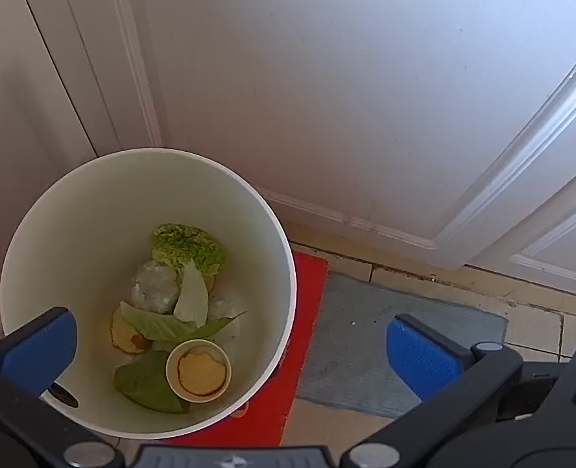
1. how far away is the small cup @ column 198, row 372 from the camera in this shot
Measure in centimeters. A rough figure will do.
53 centimeters.
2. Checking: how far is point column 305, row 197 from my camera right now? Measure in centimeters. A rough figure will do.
70 centimeters.
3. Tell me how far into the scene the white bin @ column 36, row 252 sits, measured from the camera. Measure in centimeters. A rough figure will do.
39 centimeters.
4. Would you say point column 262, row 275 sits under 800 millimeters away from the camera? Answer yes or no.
Yes.
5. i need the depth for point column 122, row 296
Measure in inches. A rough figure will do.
22 inches.
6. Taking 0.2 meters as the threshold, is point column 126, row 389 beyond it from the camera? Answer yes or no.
Yes.
